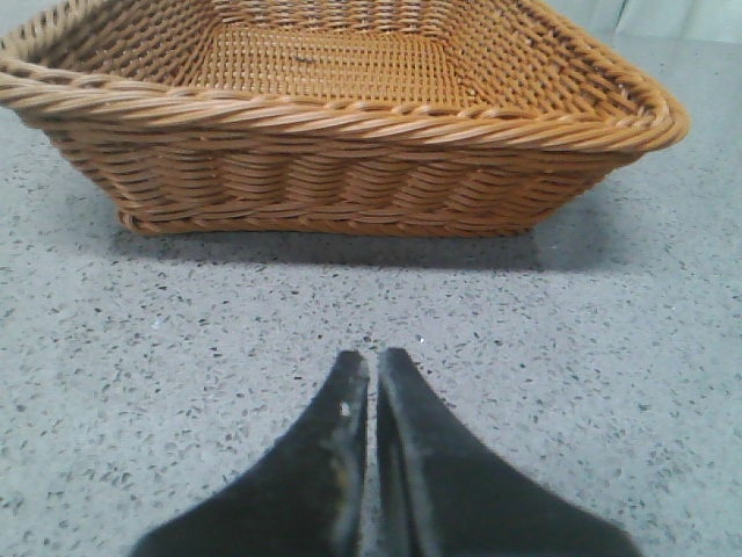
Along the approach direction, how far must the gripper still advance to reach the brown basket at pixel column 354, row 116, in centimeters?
8 cm

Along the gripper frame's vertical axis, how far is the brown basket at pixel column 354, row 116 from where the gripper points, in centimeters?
up: 5 cm

